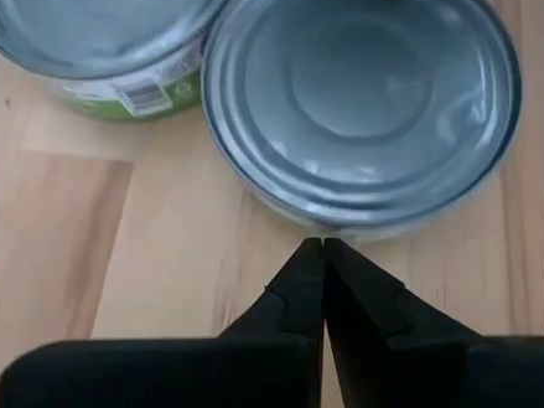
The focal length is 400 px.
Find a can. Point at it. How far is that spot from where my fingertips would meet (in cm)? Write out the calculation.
Where the fingertips would meet: pixel (328, 254), depth ≈ 10.9 cm
Can: pixel (362, 79), depth ≈ 11.3 cm
Ahead = object depth − fingertip depth = 11.3 − 10.9 = 0.4 cm
Right of the fingertips ≈ 1.0 cm
Down from the fingertips ≈ -4.8 cm
Total distance = √(ahead² + right² + down²) = √(0.4² + 1.0² + (-4.8)²) = 4.9 cm
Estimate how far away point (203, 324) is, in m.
0.123
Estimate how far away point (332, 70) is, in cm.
11.3
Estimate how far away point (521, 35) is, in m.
0.147
